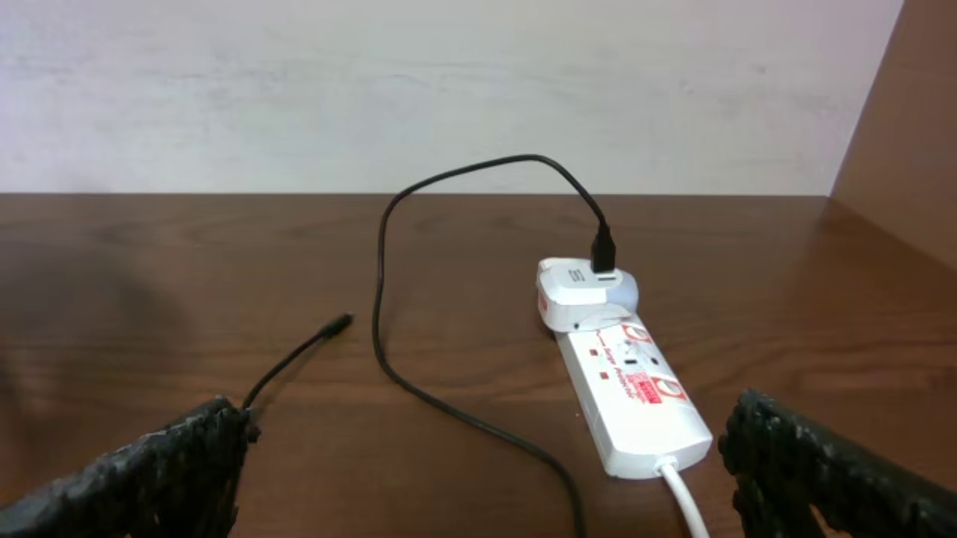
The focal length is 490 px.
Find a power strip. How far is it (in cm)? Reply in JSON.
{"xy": [646, 425], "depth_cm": 27.4}
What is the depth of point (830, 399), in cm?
32.2
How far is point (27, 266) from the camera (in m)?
0.462
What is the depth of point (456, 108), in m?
0.555
